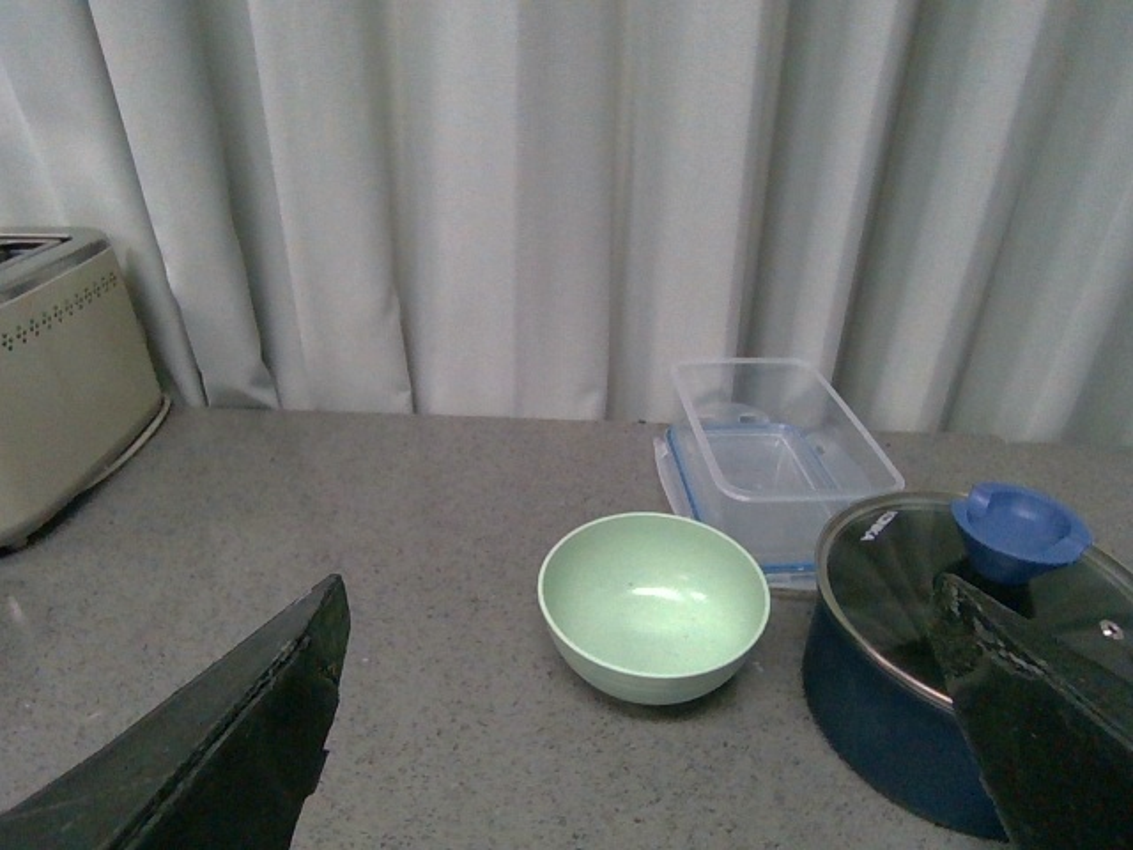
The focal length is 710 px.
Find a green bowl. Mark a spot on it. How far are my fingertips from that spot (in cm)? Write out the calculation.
Where the fingertips would meet: pixel (622, 592), depth ~ 10.0 cm
Green bowl: pixel (655, 602), depth ~ 47.3 cm
Forward = object depth - fingertip depth = 47.3 - 10.0 = 37.3 cm
Right of the fingertips ~ 5.2 cm
Down from the fingertips ~ 9.1 cm
Total distance = sqrt(forward**2 + right**2 + down**2) = sqrt(37.3**2 + 5.2**2 + 9.1**2) = 38.7 cm
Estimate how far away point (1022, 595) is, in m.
0.35
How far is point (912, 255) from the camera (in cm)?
63.5
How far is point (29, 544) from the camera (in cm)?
54.7
